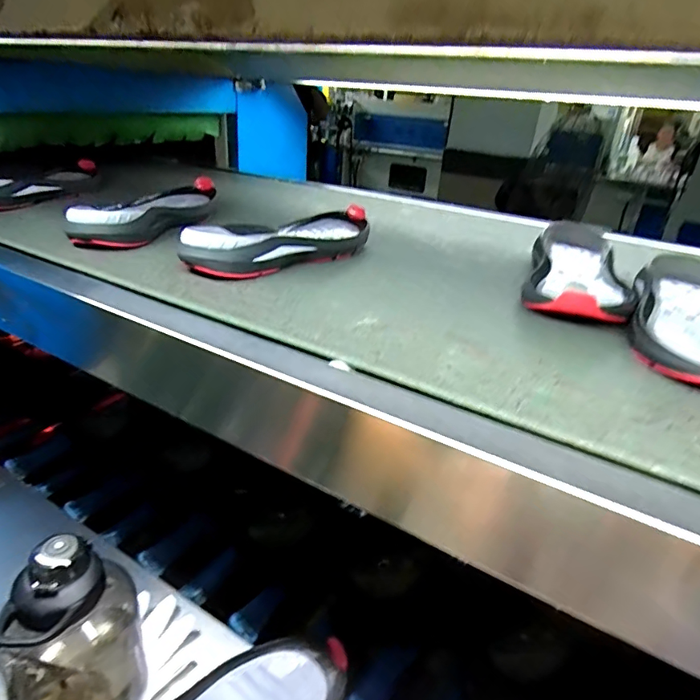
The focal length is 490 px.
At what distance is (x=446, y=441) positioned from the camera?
32.7cm

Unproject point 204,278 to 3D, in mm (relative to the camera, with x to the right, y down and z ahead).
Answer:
(-176, -87, 593)

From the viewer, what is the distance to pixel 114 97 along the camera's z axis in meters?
0.808

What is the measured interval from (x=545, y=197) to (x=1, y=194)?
1734 millimetres

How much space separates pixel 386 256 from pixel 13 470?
0.753m

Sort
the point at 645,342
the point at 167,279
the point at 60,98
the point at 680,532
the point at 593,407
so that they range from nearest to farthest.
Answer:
the point at 680,532 < the point at 593,407 < the point at 645,342 < the point at 167,279 < the point at 60,98

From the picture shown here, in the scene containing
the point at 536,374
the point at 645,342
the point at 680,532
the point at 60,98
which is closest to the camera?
the point at 680,532

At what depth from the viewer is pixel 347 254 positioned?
2.263ft

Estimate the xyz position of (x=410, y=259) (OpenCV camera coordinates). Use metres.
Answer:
(0.085, -0.126, 0.689)

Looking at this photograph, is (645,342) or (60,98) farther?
(60,98)

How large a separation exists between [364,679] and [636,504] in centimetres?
47.8

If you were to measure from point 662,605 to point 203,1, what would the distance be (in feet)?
2.341

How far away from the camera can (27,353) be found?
0.914 meters

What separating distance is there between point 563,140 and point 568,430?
172.0cm

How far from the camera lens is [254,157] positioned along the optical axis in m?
1.375

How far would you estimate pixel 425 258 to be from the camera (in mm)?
705

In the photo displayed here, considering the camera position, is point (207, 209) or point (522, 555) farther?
point (207, 209)

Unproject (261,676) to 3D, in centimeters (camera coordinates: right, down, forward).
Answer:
(-10.1, 37.0, 55.9)

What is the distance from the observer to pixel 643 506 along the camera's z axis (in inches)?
11.16

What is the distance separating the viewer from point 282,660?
571mm

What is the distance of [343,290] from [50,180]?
622 millimetres

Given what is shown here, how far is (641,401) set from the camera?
1.304 feet
